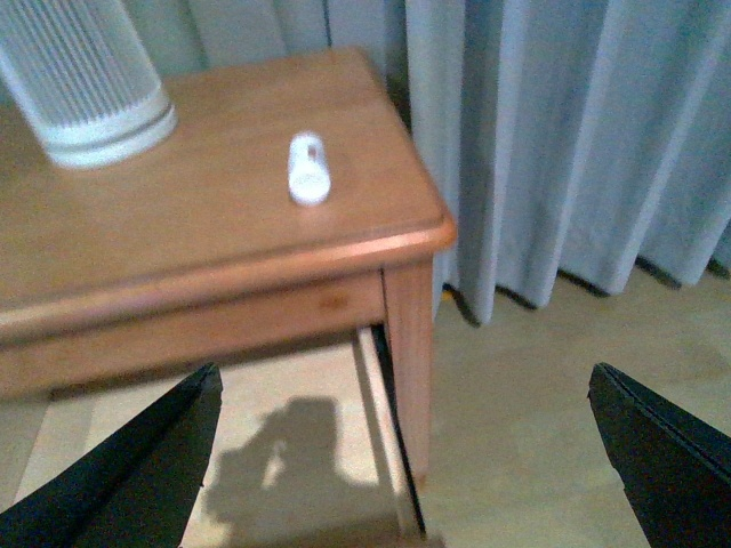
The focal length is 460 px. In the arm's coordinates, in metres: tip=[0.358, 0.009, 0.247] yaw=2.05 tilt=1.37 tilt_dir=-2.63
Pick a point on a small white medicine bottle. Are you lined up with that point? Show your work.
Small white medicine bottle: pixel (306, 170)
Going straight down, the gripper lands at: (428, 544)
Gap right in the image ≈ -0.063 m
Gap up in the image ≈ 0.236 m
Image right, in the arm's axes = (cos(yaw), sin(yaw)) = (cos(2.05), sin(2.05)) = (-0.461, 0.887)
Image up, in the arm's axes = (-sin(yaw), cos(yaw)) = (-0.887, -0.461)
Move = gap right · image right + gap up · image up = -0.063 · (-0.461, 0.887) + 0.236 · (-0.887, -0.461) = (-0.180, -0.165) m
Goal = tip + move = (0.358, 0.009) + (-0.180, -0.165) = (0.178, -0.156) m
Distance to move = √((-0.180)² + (-0.165)²) = 0.244 m
Lined up (within 0.02 m)? 0.244 ≥ 0.02, so no
